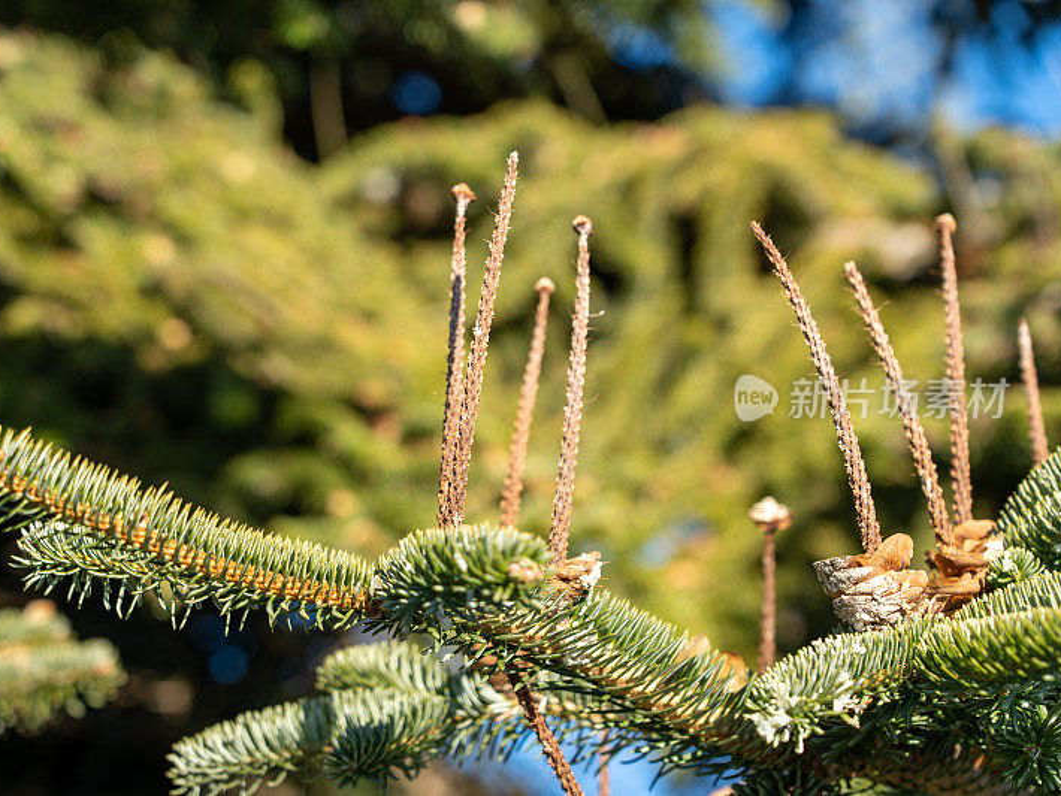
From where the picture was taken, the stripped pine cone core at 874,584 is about 25.4 centimeters away.
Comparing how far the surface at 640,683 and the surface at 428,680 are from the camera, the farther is the surface at 428,680.
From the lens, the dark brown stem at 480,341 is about 24.7 centimeters away.
